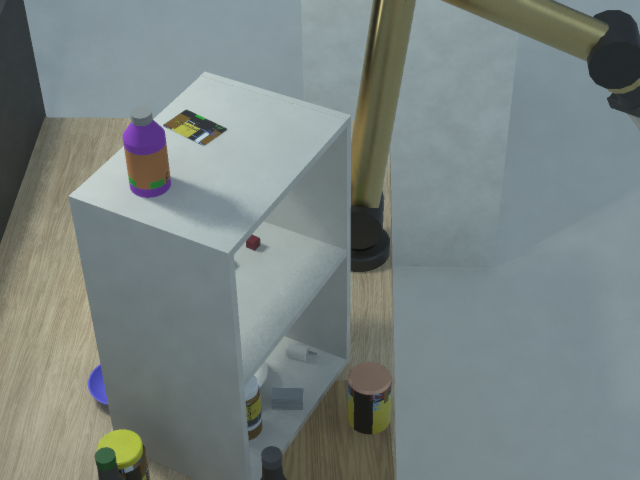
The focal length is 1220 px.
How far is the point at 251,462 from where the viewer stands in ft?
6.661

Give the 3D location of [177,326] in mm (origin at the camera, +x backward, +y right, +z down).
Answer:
(-1785, -209, 127)

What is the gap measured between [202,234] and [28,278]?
85.6 centimetres

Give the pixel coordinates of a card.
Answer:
(195, 127)

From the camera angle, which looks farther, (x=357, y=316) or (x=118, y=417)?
(x=357, y=316)

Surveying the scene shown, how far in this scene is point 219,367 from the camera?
1.796 metres

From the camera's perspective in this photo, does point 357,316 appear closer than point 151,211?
No

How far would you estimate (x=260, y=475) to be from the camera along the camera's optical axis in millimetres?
2010

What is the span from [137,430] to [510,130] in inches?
90.89

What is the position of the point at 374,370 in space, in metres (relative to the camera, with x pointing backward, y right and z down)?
(-2.053, 0.092, 0.220)

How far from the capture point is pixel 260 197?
1.717 meters

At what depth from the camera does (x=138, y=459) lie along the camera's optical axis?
189.9cm

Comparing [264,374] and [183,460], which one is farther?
[264,374]

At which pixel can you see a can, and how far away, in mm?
(369,398), 2023 mm

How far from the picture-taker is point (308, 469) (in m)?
2.034

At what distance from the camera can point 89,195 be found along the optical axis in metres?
1.726

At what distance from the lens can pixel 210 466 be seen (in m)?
1.975

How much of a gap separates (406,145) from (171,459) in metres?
1.446

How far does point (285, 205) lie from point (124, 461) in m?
0.494
